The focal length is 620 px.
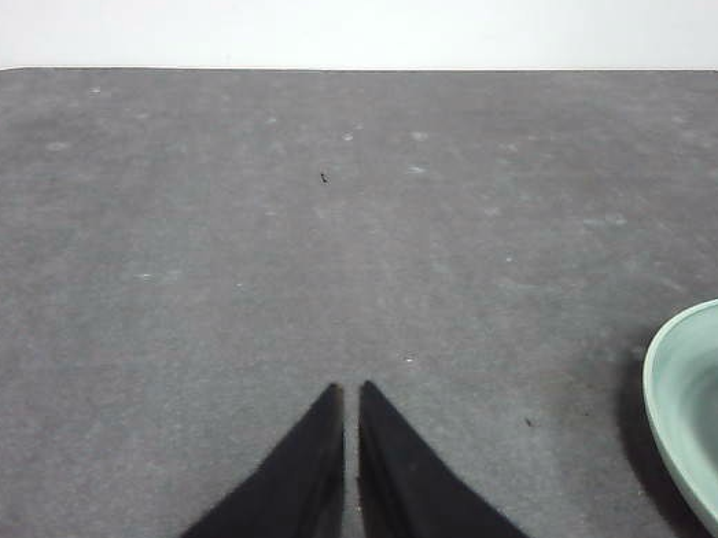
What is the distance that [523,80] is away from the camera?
70.9 cm

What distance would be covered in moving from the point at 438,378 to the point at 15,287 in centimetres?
23.6

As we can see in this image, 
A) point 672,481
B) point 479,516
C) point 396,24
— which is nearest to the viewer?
point 479,516

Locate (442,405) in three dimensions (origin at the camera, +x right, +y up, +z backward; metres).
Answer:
(0.038, -0.062, -0.286)

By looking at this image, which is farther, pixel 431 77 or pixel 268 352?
pixel 431 77

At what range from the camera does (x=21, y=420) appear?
0.883 feet

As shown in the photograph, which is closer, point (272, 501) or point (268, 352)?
point (272, 501)

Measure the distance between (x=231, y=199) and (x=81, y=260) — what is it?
111 millimetres

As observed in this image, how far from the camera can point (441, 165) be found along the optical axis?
19.97 inches

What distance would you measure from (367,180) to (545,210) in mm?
133

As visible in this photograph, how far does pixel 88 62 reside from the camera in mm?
670

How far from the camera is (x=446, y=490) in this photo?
0.08m

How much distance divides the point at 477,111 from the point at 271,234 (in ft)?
0.99

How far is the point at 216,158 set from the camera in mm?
498

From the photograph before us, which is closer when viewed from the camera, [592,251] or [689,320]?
[689,320]

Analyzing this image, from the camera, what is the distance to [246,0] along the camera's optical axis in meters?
0.66

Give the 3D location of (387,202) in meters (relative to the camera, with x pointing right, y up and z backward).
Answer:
(0.021, 0.048, -0.450)

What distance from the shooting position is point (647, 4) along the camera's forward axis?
0.72 meters

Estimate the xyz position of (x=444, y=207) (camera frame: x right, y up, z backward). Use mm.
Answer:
(61, 44, -446)

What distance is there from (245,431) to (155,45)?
53.5cm

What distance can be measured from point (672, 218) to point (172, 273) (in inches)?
13.54

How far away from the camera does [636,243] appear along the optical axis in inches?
16.39

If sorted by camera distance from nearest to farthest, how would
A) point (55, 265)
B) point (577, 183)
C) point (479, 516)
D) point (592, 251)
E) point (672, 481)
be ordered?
point (479, 516), point (672, 481), point (55, 265), point (592, 251), point (577, 183)
